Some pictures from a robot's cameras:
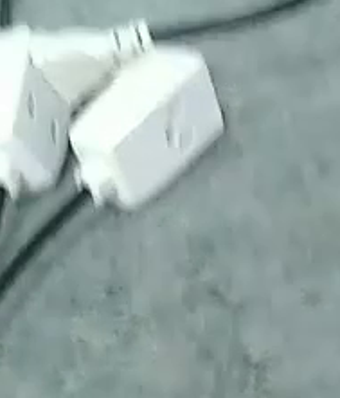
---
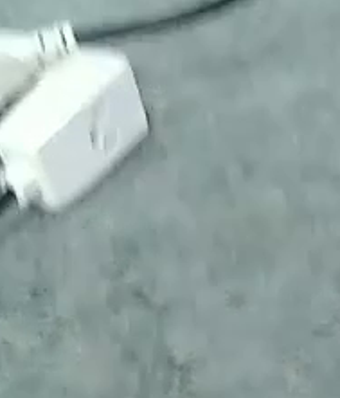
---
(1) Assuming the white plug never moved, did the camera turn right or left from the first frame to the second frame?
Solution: Right.
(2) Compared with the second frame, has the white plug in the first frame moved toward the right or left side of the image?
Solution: Right.
